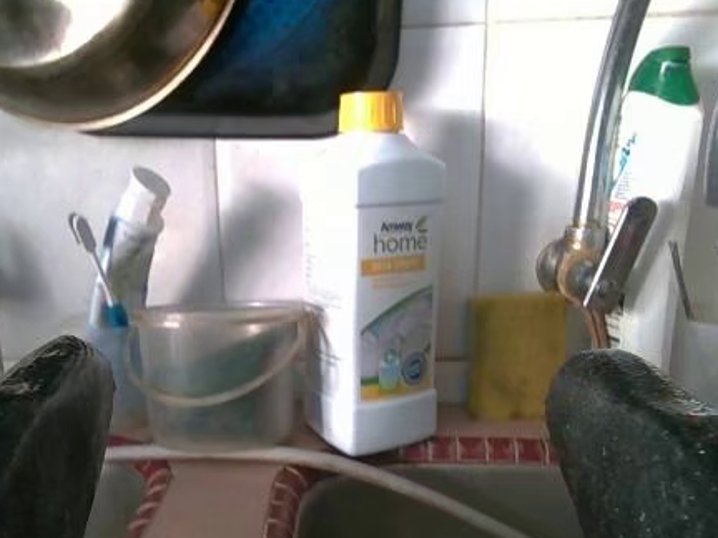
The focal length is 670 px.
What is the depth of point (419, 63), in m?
0.460
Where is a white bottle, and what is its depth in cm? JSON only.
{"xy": [374, 191], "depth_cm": 38.9}
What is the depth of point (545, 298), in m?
0.464
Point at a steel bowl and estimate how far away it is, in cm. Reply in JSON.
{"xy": [78, 40], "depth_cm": 39.7}
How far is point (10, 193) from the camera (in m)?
0.511
